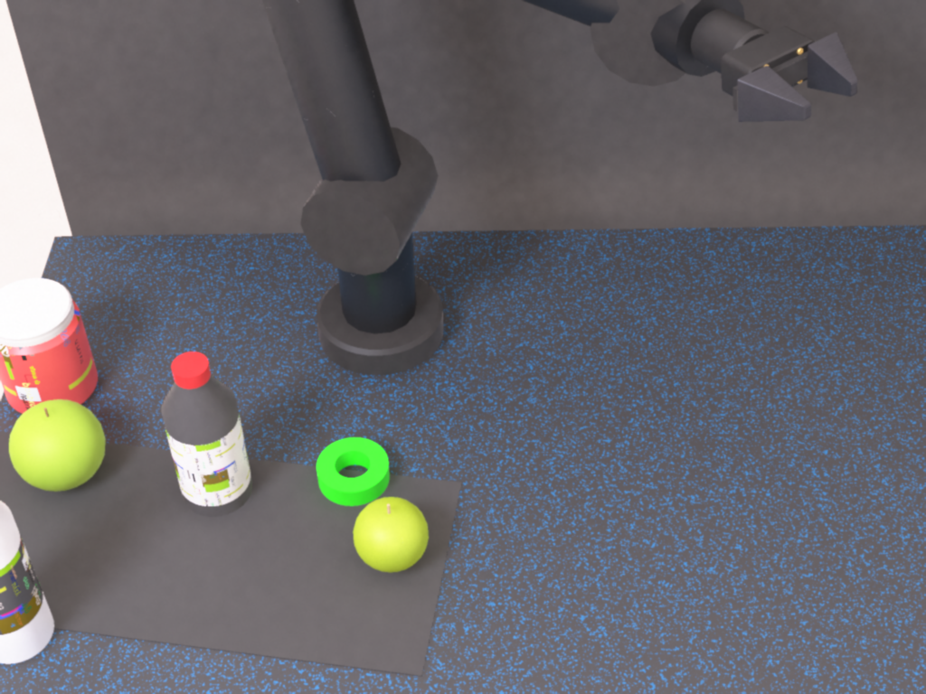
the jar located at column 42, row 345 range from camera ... 1.24 m.
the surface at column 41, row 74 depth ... 1.44 m.
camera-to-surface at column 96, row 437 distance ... 1.21 m.
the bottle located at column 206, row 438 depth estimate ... 1.14 m.
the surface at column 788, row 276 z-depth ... 1.43 m.
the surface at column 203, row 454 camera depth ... 1.15 m.
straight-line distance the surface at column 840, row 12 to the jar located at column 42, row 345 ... 0.85 m.
